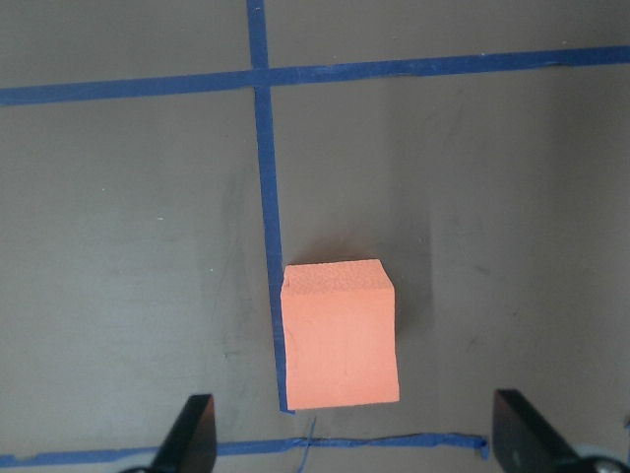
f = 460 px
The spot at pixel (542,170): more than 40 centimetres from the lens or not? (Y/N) N
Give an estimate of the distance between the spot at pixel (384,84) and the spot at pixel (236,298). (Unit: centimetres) about 15.9 centimetres
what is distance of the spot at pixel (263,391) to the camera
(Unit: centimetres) about 30.5 centimetres
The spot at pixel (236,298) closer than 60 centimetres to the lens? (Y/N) Y
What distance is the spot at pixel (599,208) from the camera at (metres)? about 0.281 metres
